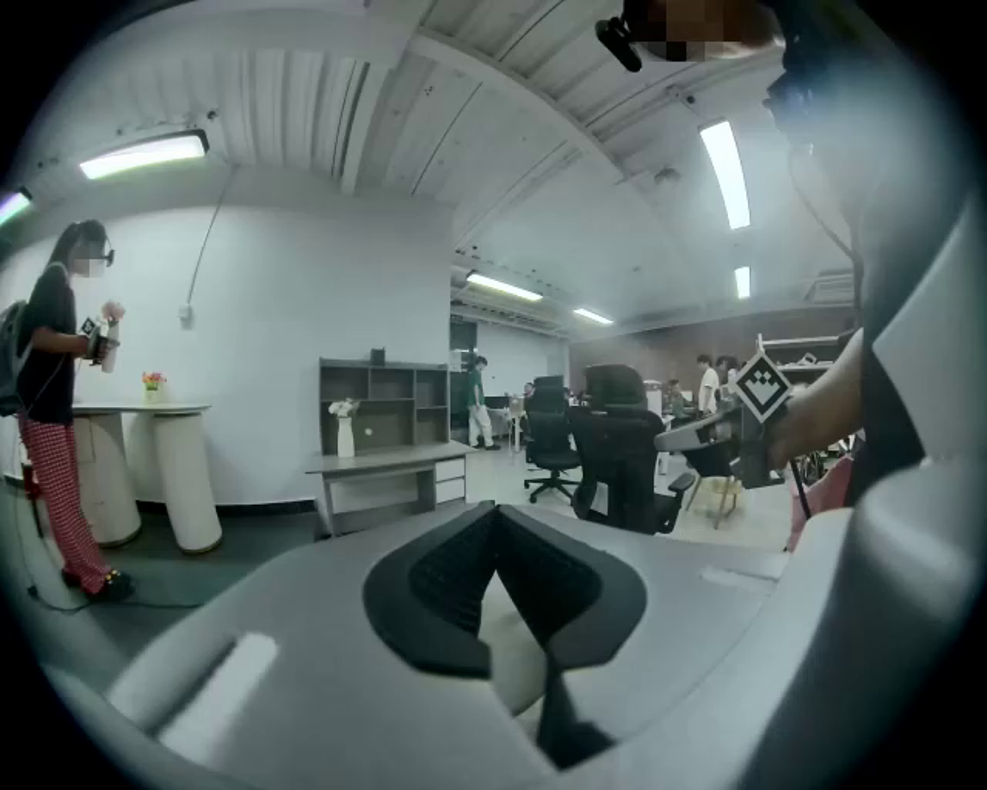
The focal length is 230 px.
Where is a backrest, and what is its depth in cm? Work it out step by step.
Position in the image: (611, 384)
Edges: (616, 364), (616, 405)
Span in pixels = 405 − 364 = 41 px
Physical span ≈ 19.0 cm
Depth = focal length × physical span ÷ span in pixels = 230 × 19.0 ÷ 41 = 106.6 cm
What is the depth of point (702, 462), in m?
0.273
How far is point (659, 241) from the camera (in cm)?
240.1
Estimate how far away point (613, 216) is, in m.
2.129
